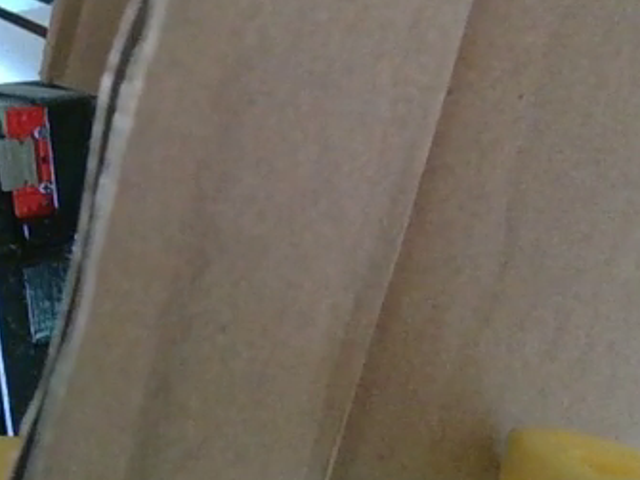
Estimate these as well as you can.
Input: Quick one: depth of the spot at <134, 243>?
Output: Close to 67 mm.
Input: So how far away from us is the spot at <37, 320> in this picture?
Output: The camera is 129 mm from the spot at <37, 320>.
Input: how far away is the spot at <42, 241> from the camera in this shot
Output: That's 131 mm.
Input: Please verify whether the lens is less than 200 mm from the spot at <214, 391>.
Output: yes
Input: What distance is the spot at <262, 10> from the camera at?
Output: It's about 68 mm away.
Input: So is the spot at <270, 6> further from the camera than 130 mm, would you say?
Output: no
Input: What's the spatial distance between the spot at <42, 241> and the spot at <37, 320>?
Output: My estimate is 14 mm.
